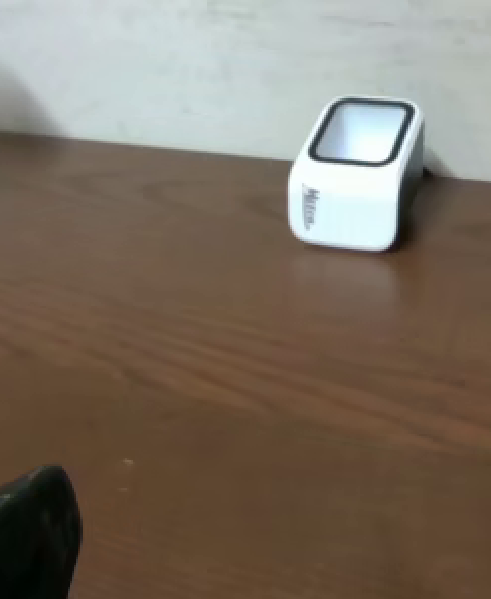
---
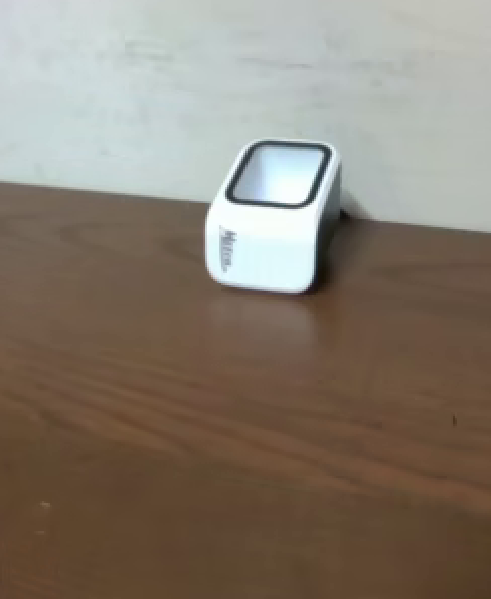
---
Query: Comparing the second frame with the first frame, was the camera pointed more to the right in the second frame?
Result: yes
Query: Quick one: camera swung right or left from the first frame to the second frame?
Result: right
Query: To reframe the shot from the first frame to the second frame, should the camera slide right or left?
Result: right
